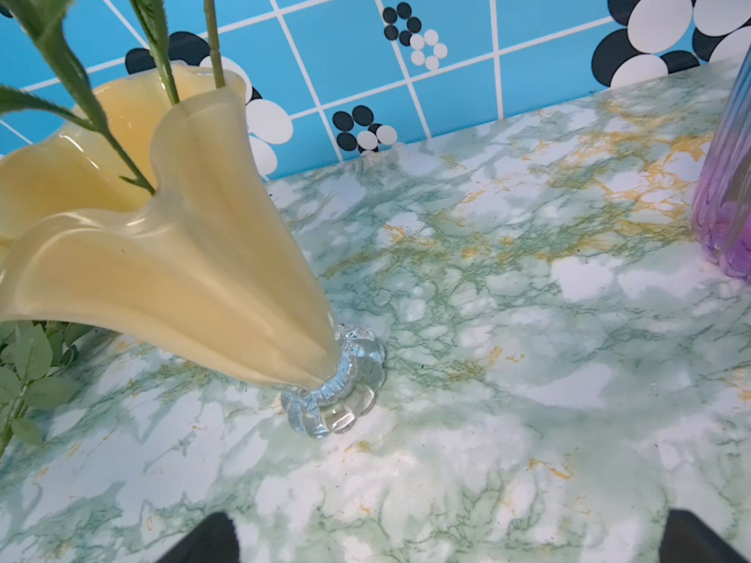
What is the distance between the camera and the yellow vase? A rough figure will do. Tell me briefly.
About 20 centimeters from the camera.
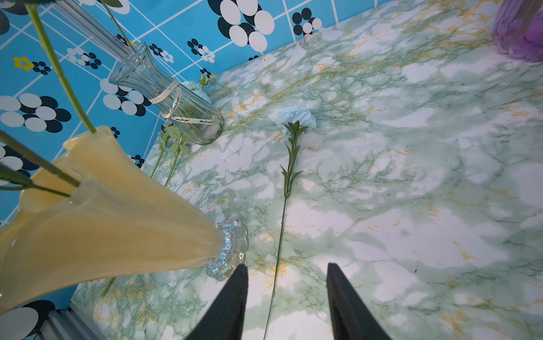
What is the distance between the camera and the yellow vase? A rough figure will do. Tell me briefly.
About 16 centimeters from the camera.
